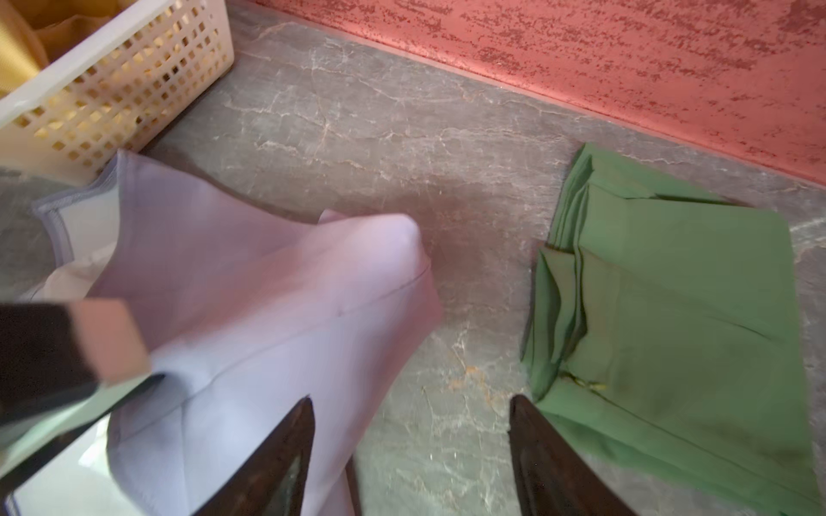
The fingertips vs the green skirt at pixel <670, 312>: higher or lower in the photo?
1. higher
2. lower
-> 2. lower
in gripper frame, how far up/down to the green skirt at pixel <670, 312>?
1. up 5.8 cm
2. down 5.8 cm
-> 2. down 5.8 cm
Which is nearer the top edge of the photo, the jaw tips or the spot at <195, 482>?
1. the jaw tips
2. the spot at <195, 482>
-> 1. the jaw tips
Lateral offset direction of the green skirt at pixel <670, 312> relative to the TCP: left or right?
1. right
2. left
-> 1. right
